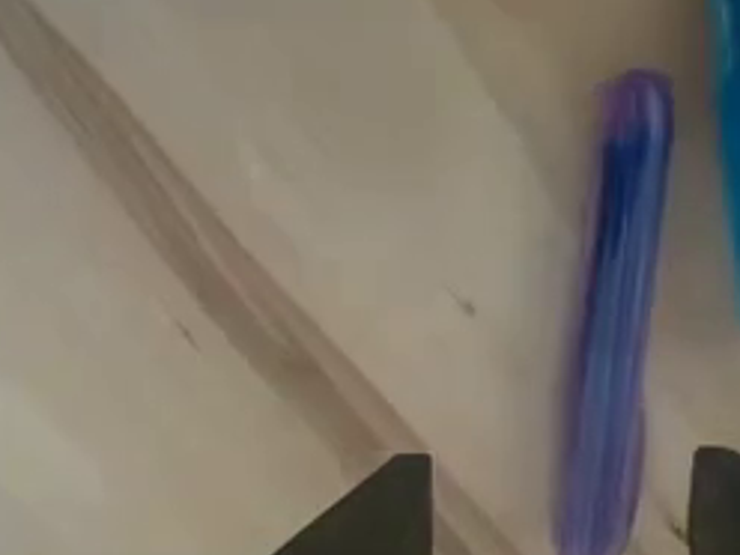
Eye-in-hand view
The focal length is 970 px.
27 centimetres: is pixel [150, 234] farther than that from the camera?
nope
I need to know which is nearer the camera, pixel [475, 323] or pixel [147, 550].
pixel [475, 323]
How far off is pixel [85, 240] from whoever took this picture? A rough figure will do.
15 centimetres
Give the 3D distance separating pixel [150, 234] and pixel [681, 225]. A rough figure will do.
8 centimetres
how far is it pixel [577, 404] to pixel [147, 550]
A rough figure will do.
8 centimetres
what is distance of pixel [681, 225] to the camera
A rough figure will do.
14 centimetres
Give me the depth of pixel [705, 243]. A rough figure will do.
14 centimetres
camera to pixel [577, 404] distance pls
A rough figure will do.
16 centimetres
